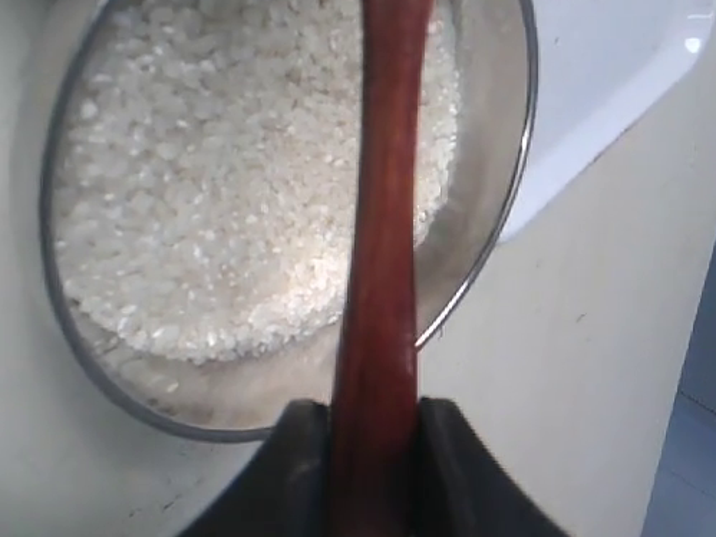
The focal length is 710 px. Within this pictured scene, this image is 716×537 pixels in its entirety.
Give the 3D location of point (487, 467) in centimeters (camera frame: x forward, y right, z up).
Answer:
(9.2, 1.7, -2.6)

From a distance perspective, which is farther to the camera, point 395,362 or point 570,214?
point 570,214

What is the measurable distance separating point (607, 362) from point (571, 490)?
12.3 centimetres

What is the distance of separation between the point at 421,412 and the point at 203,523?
4.1cm

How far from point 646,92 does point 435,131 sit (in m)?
0.198

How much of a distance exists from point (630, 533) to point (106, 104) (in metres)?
0.741

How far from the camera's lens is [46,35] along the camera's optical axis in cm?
12.5

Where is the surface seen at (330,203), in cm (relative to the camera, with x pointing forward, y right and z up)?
(20.5, -0.8, 1.9)

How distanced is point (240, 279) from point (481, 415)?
247 millimetres

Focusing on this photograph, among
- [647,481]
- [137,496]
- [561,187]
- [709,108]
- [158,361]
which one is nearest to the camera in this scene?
[158,361]

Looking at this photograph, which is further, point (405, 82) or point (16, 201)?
point (16, 201)

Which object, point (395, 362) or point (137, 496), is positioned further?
point (137, 496)

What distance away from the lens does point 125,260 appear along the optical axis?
0.532ft

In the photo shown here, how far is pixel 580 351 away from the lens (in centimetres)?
45.4

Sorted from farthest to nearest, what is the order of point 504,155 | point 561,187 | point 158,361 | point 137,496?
point 561,187 > point 137,496 > point 504,155 > point 158,361

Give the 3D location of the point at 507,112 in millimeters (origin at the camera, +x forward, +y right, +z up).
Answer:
(204, 43, 45)

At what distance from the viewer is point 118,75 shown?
0.444 ft

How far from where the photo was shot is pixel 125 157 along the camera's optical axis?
148 mm

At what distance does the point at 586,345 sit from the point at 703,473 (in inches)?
26.92

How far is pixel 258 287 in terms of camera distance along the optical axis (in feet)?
0.640

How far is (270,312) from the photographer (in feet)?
0.658

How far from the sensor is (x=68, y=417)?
0.221 meters

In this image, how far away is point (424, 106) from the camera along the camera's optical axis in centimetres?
20.5
